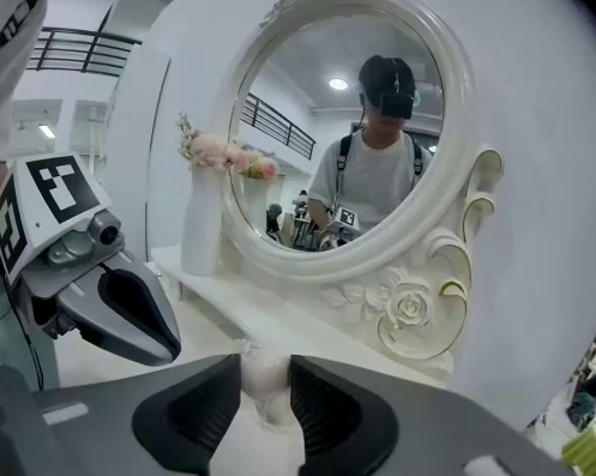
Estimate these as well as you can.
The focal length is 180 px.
Depth to the sponge at [263, 395], please.
A) 140 mm
B) 86 mm
B
What's the extra depth of the point at [158, 188] beyond the point at [122, 342]?
A) 1515 mm
B) 725 mm
C) 3164 mm
D) 6609 mm
B
Check whether the point at [307, 345] lies at a greater depth than the white vase at [200, 229].
A) Yes
B) No
B
camera to the point at [288, 324] distance pls
A) 281 mm
B) 430 mm
A
